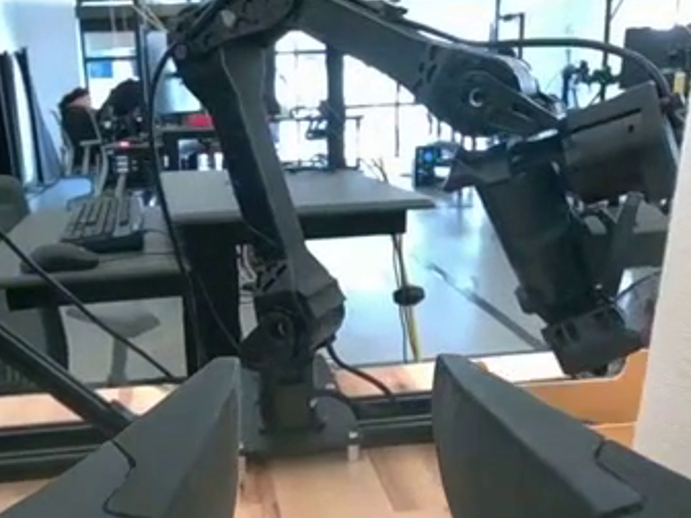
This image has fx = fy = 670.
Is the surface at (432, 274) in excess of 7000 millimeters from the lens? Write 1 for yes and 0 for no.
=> 0
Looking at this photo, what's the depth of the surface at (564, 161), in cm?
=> I'd say 47.1 centimeters.
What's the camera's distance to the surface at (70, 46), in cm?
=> The surface at (70, 46) sits about 448.5 centimeters away.
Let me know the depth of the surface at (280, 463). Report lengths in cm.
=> About 61.4 centimeters.
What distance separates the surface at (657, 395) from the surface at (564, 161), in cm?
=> About 27.3 centimeters, straight-line.
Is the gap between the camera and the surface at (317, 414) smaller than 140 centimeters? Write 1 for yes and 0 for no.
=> 1
